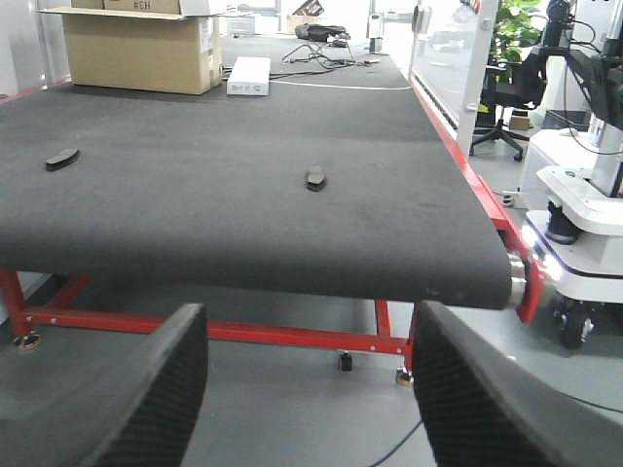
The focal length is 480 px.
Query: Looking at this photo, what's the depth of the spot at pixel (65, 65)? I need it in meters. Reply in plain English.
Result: Looks like 1.79 metres.
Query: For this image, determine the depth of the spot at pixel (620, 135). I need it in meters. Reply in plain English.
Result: 1.64 metres, roughly.
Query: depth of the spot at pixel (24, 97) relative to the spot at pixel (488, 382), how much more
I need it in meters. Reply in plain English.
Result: It's 1.38 metres farther away.
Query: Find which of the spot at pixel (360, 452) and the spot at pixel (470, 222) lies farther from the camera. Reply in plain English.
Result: The spot at pixel (360, 452), it's more distant.
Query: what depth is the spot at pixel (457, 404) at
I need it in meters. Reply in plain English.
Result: 0.09 metres.
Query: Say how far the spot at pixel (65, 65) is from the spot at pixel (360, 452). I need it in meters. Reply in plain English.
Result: approx 1.66 metres
